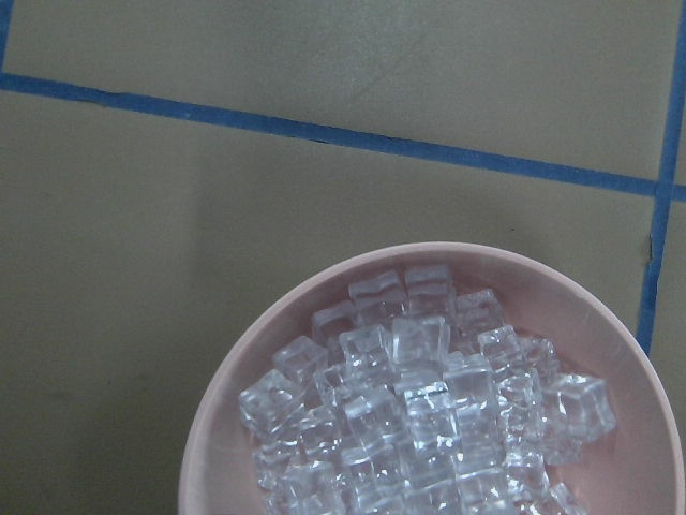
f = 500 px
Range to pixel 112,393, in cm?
28.5

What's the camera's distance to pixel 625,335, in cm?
20.1

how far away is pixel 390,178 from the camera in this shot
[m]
0.295

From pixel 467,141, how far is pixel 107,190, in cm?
21.4

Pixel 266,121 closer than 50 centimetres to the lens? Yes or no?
yes

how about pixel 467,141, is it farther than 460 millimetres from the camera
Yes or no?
no

